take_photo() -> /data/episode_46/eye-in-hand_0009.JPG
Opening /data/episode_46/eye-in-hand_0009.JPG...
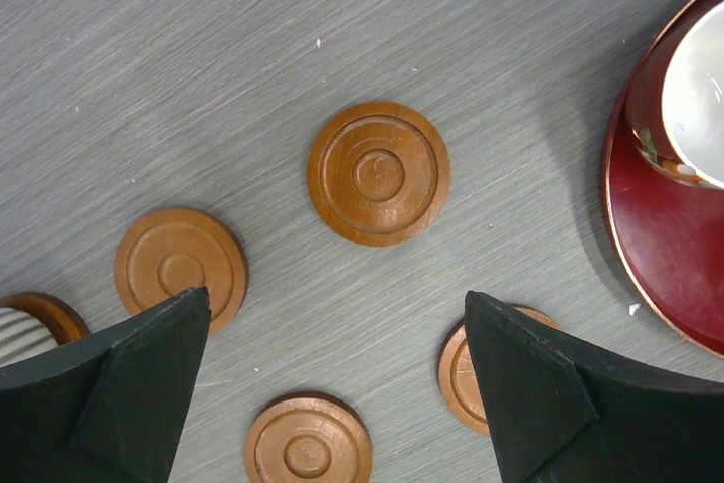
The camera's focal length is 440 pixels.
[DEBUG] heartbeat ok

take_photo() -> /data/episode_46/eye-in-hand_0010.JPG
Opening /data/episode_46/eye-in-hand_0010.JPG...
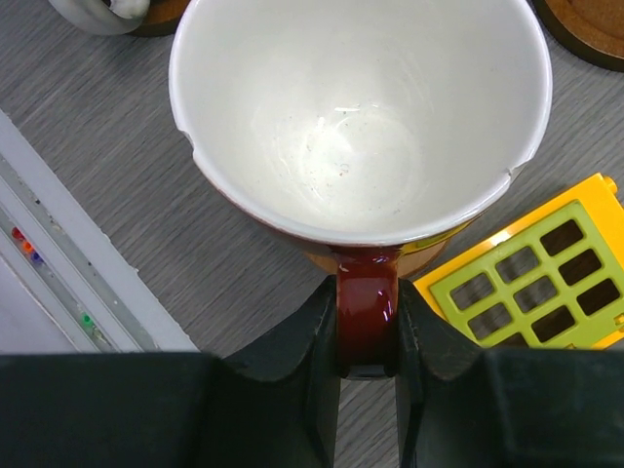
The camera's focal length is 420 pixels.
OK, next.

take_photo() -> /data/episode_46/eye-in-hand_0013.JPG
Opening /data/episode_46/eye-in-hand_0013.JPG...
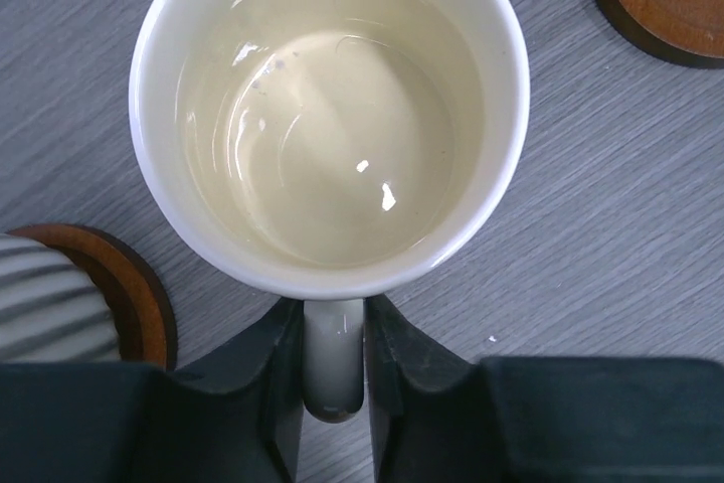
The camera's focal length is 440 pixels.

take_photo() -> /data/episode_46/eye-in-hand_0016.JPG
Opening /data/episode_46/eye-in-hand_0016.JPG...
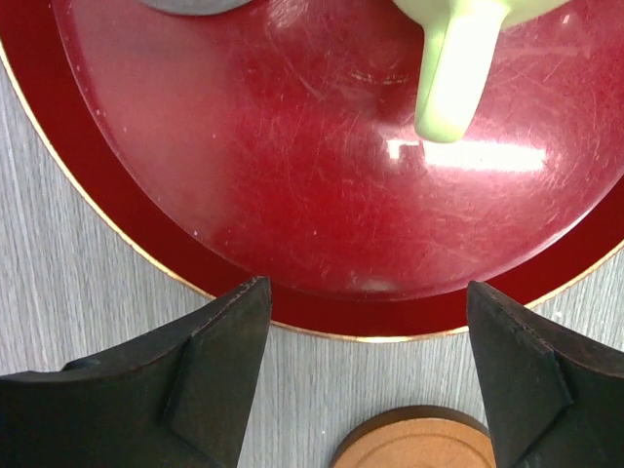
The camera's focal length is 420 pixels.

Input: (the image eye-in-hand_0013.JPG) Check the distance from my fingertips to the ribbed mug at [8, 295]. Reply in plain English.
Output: I'd put it at 10.4 cm.
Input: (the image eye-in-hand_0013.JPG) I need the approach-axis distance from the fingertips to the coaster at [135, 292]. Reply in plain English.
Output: I'd say 2.4 cm.
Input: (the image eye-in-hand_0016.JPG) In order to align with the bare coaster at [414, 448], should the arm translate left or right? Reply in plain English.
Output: I'm going with right.
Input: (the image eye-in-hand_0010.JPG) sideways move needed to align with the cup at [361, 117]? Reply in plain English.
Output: My estimate is 0.2 cm to the left.
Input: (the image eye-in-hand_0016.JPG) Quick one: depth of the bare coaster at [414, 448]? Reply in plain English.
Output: It's roughly 23.4 cm from the lens.
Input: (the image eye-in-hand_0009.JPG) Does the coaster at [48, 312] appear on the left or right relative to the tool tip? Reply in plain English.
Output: Left, no doubt.
